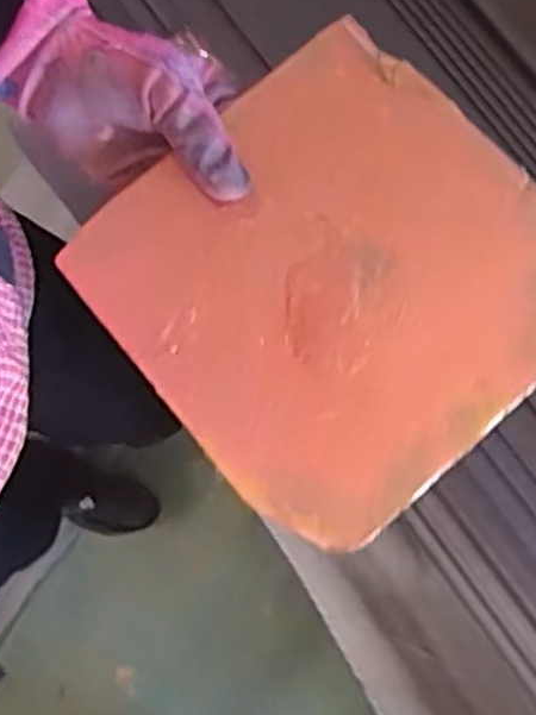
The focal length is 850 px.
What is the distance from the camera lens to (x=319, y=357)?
35.6 centimetres

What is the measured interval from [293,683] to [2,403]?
88.5cm

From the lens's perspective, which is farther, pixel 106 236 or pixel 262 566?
pixel 262 566

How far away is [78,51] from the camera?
0.35 metres

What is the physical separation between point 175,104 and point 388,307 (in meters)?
0.12

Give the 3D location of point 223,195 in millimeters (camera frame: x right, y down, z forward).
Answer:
(-19, -69, 355)

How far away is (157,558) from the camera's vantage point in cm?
127.2

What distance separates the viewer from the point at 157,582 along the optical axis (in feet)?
4.15

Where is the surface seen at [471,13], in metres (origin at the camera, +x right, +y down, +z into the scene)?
(0.141, -0.238, 0.554)

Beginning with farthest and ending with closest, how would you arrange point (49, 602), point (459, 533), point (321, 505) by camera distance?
point (49, 602), point (459, 533), point (321, 505)

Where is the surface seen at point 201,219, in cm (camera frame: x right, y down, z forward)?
(-2.8, -6.1, 36.8)

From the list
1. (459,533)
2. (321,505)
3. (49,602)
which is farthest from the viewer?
(49,602)

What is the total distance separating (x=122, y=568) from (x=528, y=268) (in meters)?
1.02

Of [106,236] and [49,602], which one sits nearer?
[106,236]

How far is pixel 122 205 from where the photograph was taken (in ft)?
1.22

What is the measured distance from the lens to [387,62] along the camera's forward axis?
373mm

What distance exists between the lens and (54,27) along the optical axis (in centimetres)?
35.2

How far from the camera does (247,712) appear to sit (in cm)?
124.4

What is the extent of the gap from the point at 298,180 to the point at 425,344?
0.09 m

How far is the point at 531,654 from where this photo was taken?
494 millimetres

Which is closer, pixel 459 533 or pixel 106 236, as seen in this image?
pixel 106 236

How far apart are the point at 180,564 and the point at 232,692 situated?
18.3 centimetres
